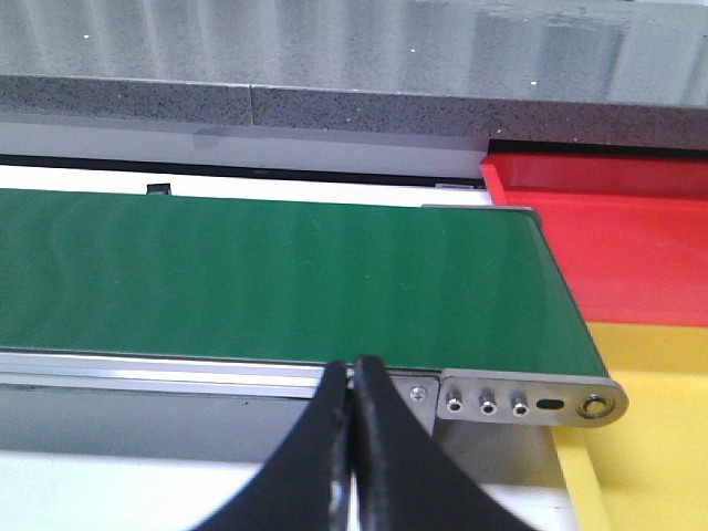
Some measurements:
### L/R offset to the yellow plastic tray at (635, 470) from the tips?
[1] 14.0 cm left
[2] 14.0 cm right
[2]

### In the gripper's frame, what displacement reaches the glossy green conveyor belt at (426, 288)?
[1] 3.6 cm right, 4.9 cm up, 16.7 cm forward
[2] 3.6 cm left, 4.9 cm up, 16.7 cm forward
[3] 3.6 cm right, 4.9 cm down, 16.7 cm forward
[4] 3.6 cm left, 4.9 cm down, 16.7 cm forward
[3]

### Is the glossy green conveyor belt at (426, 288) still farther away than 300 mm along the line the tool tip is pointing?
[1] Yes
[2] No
[2]

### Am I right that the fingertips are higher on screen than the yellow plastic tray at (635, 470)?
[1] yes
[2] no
[1]

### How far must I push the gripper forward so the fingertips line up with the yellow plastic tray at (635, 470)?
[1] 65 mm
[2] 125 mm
[2]

